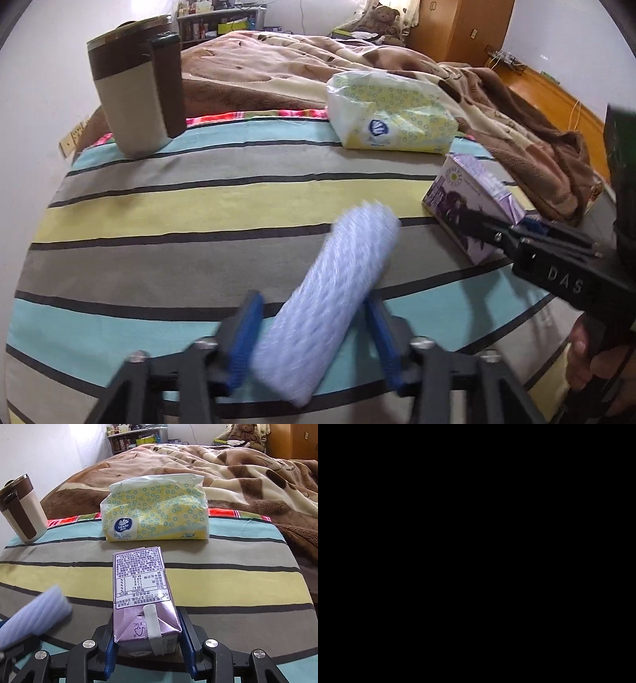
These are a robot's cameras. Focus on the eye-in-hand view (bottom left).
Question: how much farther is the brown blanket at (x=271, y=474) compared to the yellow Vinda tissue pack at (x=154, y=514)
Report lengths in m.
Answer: 0.225

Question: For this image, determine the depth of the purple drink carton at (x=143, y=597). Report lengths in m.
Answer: 0.094

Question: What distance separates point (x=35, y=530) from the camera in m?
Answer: 0.233

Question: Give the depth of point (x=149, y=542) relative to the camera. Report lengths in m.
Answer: 0.210

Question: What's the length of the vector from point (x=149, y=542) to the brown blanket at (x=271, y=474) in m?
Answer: 0.528

